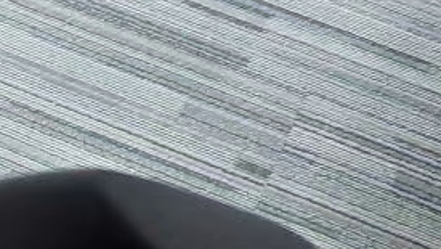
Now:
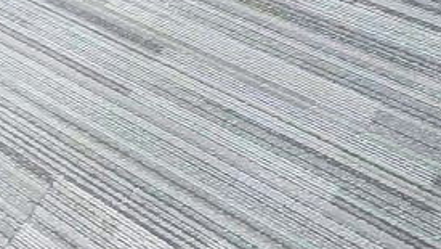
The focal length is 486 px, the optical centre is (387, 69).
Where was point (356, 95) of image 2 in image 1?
[165, 90]
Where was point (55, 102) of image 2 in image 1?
out of view
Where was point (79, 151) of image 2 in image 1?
out of view
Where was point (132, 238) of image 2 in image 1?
out of view
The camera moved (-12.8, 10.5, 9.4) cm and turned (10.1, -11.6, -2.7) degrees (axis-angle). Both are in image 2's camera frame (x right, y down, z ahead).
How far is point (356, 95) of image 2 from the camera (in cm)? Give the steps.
In image 1: (165, 90)
Lens distortion: small
Without the rotation = (165, 90) rotated by (-10.1, 11.6, 2.7) degrees = (269, 165)
Parallax in x = 269 - 356 = -87 px
Pixels from centre = 269 - 387 = -118 px
Depth = (focal length * move right - pixels from centre * move ahead) / parallax = (486 * (-12.8) - (-118) * 9.4) / (-87) = (-6220.8 - (-1109.2)) / (-87) = -5111.6 / (-87) = 58.8 cm
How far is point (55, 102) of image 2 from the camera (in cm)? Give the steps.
In image 1: out of view, so can't triangulate
Estimated depth ≈ 65.4 cm
